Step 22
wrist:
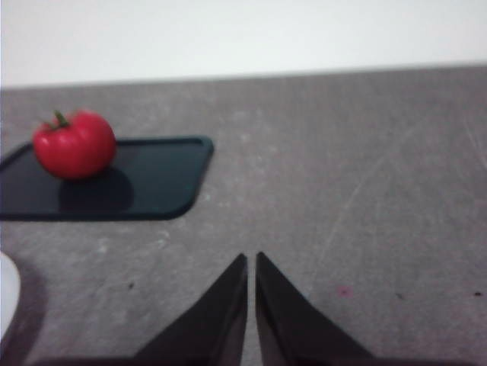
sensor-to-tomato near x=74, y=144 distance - 0.350 m.
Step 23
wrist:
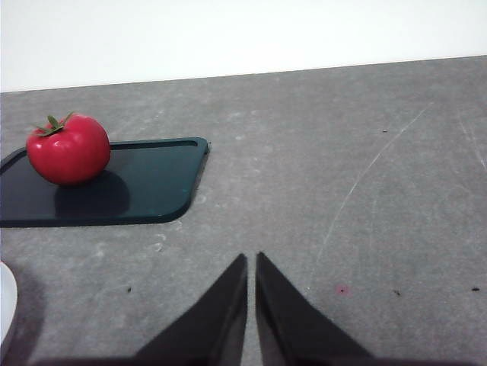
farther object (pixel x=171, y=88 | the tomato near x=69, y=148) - Pixel x=171, y=88.
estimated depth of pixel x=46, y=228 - 0.337 m.
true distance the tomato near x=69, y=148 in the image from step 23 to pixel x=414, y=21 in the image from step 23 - 0.614 m.
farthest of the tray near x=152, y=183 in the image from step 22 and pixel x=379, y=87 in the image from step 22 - Pixel x=379, y=87 in the image from step 22.
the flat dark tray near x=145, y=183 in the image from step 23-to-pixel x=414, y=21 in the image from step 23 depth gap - 0.250 m.
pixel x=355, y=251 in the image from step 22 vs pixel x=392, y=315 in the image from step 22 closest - Pixel x=392, y=315 in the image from step 22.
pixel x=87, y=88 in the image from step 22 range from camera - 0.688 m.
